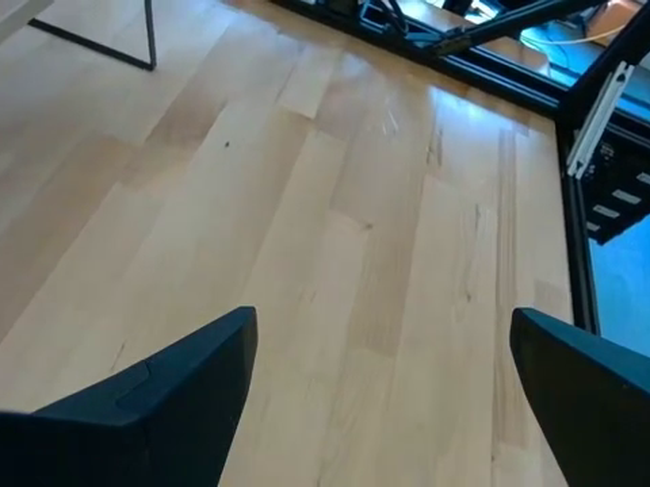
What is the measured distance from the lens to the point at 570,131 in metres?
0.62

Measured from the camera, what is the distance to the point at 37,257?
342 mm

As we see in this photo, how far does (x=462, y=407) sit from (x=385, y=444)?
7.8cm

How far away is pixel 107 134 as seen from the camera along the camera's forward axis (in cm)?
41.8

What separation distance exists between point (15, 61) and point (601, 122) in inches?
26.83

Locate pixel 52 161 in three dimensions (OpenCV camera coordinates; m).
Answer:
(-0.237, -0.071, 0.388)

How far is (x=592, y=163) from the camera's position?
0.67 metres

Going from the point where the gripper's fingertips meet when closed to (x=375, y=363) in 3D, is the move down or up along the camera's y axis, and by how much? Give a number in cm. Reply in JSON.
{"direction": "down", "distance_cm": 8.1}

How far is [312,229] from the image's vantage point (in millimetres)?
420

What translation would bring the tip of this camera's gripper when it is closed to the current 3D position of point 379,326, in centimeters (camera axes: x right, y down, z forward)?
(3.4, 5.3, 27.6)

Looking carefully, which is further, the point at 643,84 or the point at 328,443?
the point at 643,84

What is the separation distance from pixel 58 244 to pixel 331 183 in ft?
0.82

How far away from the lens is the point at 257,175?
43.8 cm

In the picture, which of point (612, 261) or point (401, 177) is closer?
point (401, 177)

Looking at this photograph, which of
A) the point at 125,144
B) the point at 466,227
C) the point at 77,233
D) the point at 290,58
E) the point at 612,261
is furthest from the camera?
the point at 612,261

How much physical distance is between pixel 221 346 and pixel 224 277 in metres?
0.30

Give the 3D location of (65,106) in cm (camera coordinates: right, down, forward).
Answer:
(-24.5, -13.0, 42.3)

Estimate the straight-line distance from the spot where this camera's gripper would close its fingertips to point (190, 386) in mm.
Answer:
53

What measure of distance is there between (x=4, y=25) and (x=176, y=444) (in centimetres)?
30.4

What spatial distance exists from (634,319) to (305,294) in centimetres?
173.0

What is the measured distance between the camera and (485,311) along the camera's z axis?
422mm

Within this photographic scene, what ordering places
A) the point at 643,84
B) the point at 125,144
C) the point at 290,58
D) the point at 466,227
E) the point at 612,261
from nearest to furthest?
the point at 125,144, the point at 466,227, the point at 290,58, the point at 612,261, the point at 643,84

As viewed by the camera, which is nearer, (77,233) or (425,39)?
(77,233)

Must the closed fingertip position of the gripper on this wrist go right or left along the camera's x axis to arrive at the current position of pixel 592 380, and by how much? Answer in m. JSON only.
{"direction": "right", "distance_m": 0.032}

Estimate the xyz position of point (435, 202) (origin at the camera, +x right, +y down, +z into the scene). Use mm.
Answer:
(123, -46, 482)

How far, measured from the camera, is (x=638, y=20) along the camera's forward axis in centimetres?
50.9

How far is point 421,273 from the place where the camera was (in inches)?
16.79
